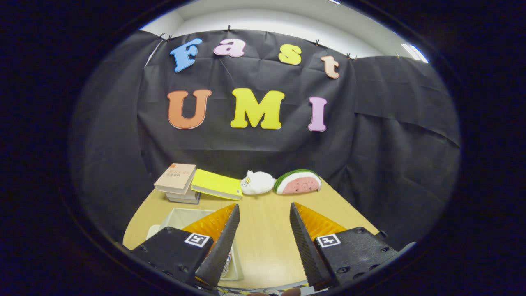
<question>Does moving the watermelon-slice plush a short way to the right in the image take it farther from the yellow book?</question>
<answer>Yes</answer>
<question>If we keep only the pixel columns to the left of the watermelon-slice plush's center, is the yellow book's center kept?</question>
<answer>Yes</answer>
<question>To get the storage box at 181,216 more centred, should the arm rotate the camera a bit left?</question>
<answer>Yes</answer>
